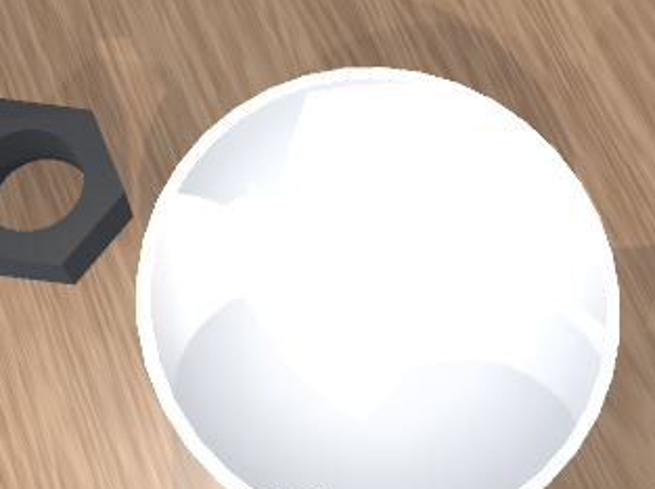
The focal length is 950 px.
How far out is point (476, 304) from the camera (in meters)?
0.238

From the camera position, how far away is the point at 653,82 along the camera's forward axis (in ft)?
0.868

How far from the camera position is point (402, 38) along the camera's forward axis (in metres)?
0.261

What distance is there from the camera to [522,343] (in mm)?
233

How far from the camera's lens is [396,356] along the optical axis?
233 millimetres

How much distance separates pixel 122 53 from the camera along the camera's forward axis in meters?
0.252

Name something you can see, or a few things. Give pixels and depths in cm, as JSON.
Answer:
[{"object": "bowl", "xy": [379, 304], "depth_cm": 23.6}, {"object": "nut", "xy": [5, 153], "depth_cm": 22.9}]
